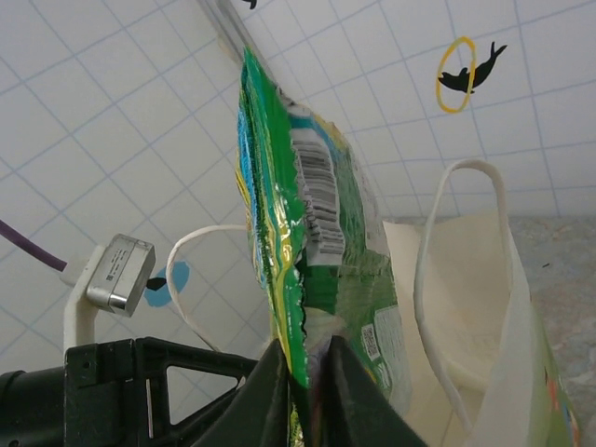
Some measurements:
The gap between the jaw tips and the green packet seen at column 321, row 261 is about 3 cm.
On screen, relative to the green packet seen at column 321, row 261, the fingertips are lower.
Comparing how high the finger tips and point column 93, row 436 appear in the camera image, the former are higher.
